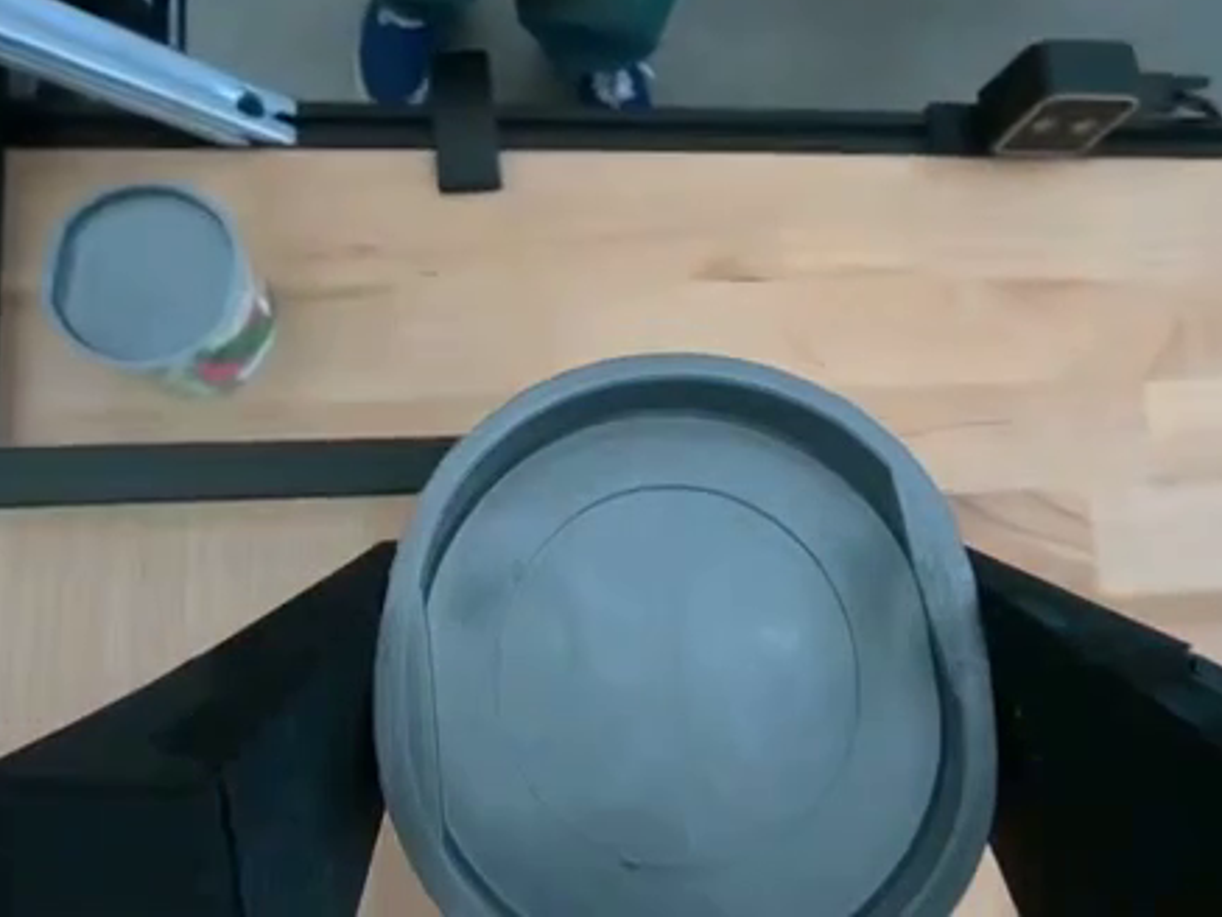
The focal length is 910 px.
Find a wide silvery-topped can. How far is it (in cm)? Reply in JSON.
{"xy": [157, 300], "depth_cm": 29.7}
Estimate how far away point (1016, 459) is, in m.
0.384
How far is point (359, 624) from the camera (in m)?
0.082
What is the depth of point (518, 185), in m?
0.370
